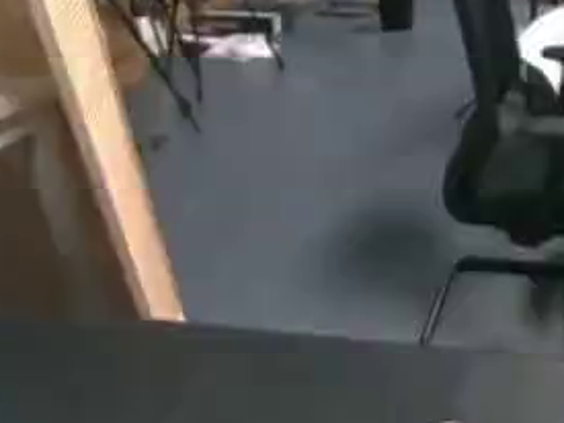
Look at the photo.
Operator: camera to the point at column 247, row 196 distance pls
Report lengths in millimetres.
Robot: Depth: 2750 millimetres.
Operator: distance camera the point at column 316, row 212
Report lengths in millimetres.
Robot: 2553 millimetres or so.
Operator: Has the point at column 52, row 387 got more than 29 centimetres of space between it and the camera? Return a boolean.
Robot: True
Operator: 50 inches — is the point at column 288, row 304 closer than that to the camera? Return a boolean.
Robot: False
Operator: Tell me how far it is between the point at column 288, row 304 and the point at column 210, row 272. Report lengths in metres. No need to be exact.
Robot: About 0.35 metres.
